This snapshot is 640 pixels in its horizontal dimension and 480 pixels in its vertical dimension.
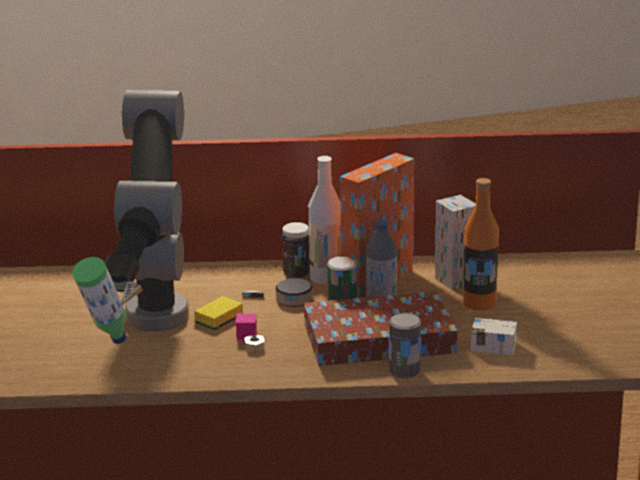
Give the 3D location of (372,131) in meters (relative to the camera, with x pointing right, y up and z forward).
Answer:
(0.248, 0.513, 7.167)

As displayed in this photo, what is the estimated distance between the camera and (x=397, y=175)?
3.47m

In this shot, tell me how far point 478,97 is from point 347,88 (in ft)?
2.22

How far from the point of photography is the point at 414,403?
4030mm

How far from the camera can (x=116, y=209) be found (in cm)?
302.0

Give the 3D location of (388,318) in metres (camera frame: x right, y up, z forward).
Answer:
(0.148, -0.170, 3.277)

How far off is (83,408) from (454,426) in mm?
989

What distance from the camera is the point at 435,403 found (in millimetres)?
4032

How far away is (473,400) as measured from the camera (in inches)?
158.76

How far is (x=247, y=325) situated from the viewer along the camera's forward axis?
3.30 meters

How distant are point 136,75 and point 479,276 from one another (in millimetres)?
3644

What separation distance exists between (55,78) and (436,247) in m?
3.49

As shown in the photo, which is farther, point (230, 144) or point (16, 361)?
point (230, 144)

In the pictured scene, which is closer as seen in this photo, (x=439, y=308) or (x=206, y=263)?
(x=439, y=308)

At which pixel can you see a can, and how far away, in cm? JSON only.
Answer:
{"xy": [342, 278], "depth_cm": 336.3}

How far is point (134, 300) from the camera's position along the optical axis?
11.218 feet

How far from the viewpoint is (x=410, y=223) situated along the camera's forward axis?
3.56 meters

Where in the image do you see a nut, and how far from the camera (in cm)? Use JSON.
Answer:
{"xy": [254, 343], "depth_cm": 325.5}

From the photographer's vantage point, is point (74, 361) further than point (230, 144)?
No
